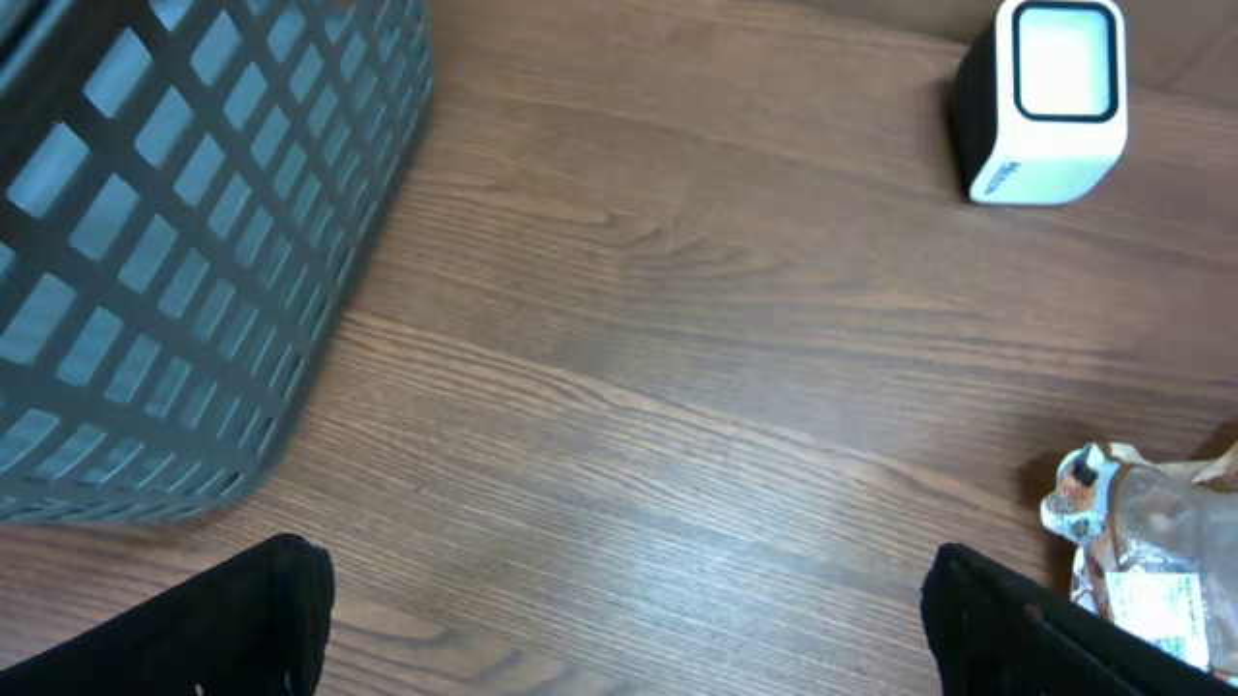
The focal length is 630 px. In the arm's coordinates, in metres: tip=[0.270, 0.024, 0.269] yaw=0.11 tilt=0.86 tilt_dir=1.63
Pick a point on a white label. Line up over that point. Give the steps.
White label: at (1153, 598)
Going straight down, the gripper lands at: (587, 602)
Gap right in the image: about 0.298 m
Gap up in the image: about 0.005 m
Image right, in the arm's axes = (cos(yaw), sin(yaw)) = (cos(0.11), sin(0.11)) = (0.994, 0.110)
Image up, in the arm's axes = (-sin(yaw), cos(yaw)) = (-0.110, 0.994)
Move = gap right * image right + gap up * image up = 0.298 * (0.994, 0.110) + 0.005 * (-0.110, 0.994) = (0.296, 0.038) m
New position = tip + move = (0.270, 0.024) + (0.296, 0.038) = (0.566, 0.062) m
Length of the move = sqrt(0.296^2 + 0.038^2) = 0.298 m
Lined up before the move (within 0.02 m)? 0.298 >= 0.02, so no
